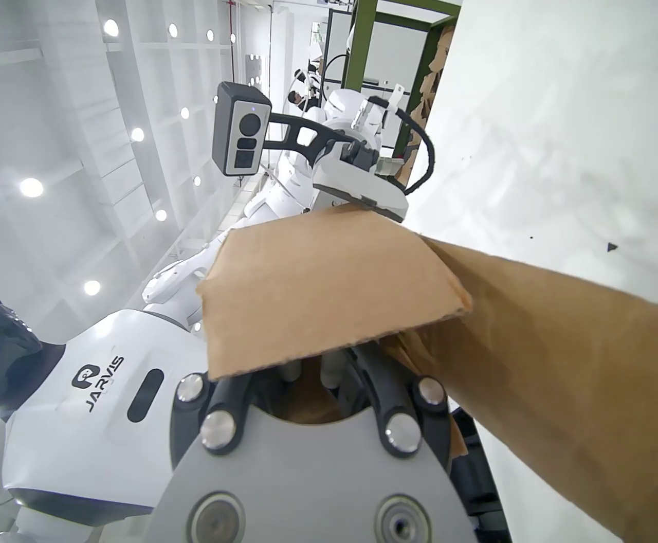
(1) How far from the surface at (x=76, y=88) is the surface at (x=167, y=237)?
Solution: About 283 centimeters apart.
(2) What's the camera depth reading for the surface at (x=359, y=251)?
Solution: It's roughly 9 centimeters from the lens.
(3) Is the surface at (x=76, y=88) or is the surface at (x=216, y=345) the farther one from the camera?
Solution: The surface at (x=76, y=88) is the farther one.
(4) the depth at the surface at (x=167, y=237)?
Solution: 519 centimeters or so.
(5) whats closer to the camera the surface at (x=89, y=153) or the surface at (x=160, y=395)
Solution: The surface at (x=160, y=395) is nearer.
